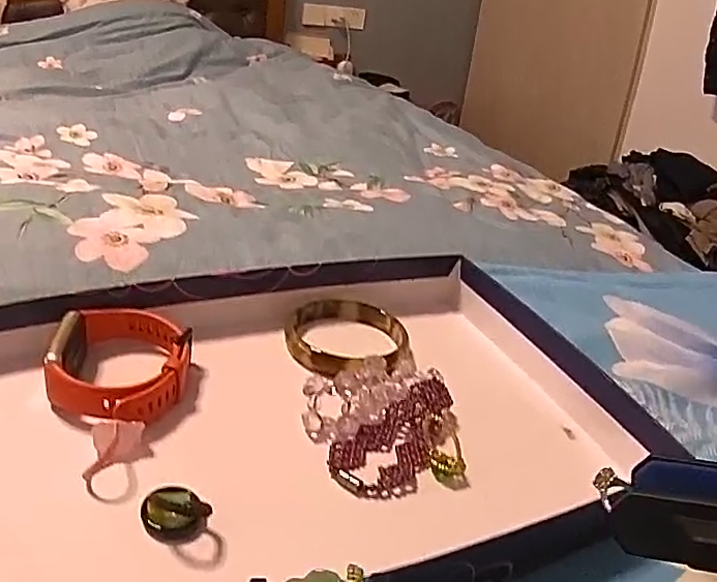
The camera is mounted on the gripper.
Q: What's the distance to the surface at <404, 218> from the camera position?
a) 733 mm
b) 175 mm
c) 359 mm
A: a)
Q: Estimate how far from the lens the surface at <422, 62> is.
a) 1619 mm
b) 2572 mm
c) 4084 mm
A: b)
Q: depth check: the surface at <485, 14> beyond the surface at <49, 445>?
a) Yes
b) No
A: a)
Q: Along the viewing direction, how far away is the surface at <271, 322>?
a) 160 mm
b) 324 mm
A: b)
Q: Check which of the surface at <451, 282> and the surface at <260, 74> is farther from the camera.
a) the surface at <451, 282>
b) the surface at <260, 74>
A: b)
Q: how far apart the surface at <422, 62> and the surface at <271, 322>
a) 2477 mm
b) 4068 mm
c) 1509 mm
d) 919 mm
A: a)
